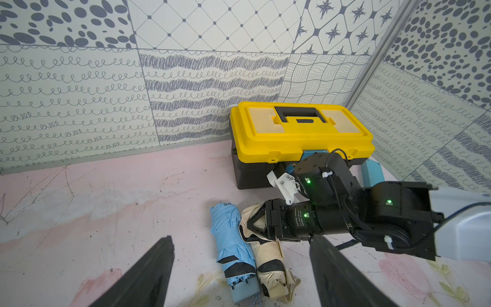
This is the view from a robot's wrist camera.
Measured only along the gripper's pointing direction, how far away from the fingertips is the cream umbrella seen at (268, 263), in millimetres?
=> 134 mm.
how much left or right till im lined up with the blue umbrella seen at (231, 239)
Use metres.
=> Left by 0.022 m.
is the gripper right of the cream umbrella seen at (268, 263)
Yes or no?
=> No.
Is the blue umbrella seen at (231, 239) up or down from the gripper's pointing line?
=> Down.
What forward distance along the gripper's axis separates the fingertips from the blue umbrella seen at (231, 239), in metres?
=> 0.170 m.
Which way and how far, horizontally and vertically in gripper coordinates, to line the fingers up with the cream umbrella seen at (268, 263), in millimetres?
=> Right by 50 mm / down by 233 mm.
